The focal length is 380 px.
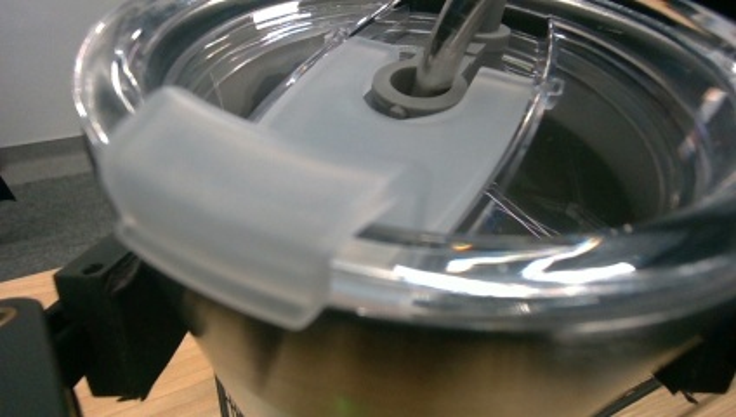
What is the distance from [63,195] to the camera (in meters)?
1.297

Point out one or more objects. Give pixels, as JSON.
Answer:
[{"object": "metal straw", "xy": [452, 33]}, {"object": "clear lid", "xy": [485, 174]}, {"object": "steel tumbler", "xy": [417, 365]}]

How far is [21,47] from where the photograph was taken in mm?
1181

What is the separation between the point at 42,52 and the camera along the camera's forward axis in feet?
3.983

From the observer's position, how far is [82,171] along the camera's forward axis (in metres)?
1.390

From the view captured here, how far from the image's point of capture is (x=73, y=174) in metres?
1.376

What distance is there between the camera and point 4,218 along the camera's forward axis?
47.32 inches

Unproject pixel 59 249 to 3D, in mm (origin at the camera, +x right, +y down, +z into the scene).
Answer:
(-931, 122, 1128)

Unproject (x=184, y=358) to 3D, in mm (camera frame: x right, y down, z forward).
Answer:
(-141, 115, 287)

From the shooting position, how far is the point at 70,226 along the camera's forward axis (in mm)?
1196

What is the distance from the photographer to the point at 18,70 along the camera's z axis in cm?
121.6
